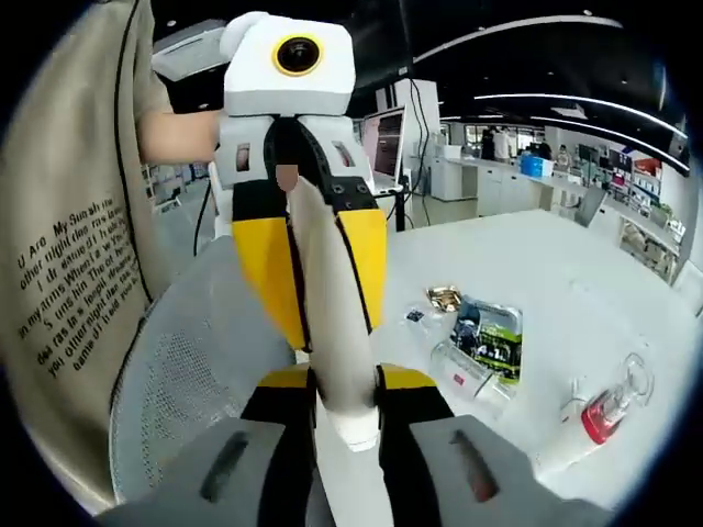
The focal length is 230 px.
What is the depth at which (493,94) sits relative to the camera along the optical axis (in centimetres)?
331.4

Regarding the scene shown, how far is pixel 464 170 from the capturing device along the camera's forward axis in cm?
328.7

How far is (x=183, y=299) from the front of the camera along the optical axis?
0.209 m

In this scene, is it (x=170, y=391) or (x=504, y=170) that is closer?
(x=170, y=391)

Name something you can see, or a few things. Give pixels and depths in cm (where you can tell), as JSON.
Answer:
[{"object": "gold foil scrap", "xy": [444, 298], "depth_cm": 38.1}, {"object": "grey mesh chair", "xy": [181, 368]}, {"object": "green packet", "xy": [491, 334], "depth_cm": 28.6}, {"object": "tall white bottle", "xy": [332, 362], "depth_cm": 8.7}]

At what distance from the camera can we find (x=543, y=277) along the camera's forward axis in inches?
15.15

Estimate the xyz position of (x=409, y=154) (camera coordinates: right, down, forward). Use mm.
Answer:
(1175, -2131, 4068)

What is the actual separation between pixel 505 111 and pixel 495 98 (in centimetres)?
38.4

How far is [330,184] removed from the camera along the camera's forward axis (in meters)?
0.105

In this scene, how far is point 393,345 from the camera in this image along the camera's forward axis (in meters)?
0.308

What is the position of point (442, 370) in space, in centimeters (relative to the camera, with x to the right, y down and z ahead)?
(11.9, 13.7, 25.5)

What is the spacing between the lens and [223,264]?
0.301 metres

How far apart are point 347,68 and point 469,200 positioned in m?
4.176

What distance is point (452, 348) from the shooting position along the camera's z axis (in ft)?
0.832

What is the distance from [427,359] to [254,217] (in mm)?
279

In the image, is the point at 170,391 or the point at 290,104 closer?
the point at 290,104

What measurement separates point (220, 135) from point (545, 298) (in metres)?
0.528
